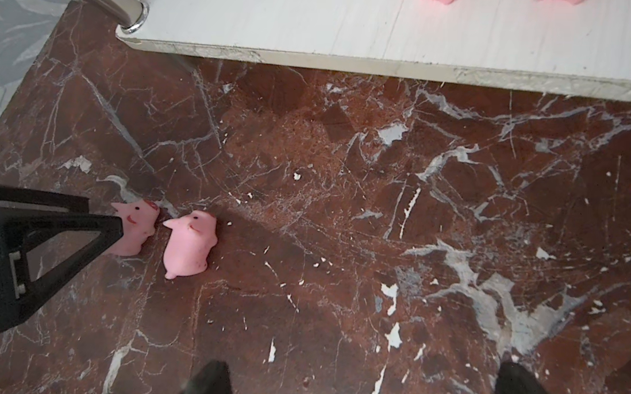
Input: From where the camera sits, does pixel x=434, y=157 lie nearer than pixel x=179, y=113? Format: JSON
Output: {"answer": true}
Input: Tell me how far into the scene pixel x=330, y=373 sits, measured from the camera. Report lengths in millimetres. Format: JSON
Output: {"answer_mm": 245}
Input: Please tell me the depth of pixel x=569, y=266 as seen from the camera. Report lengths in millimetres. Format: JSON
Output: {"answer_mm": 196}
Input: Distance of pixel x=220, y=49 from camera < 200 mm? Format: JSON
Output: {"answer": false}
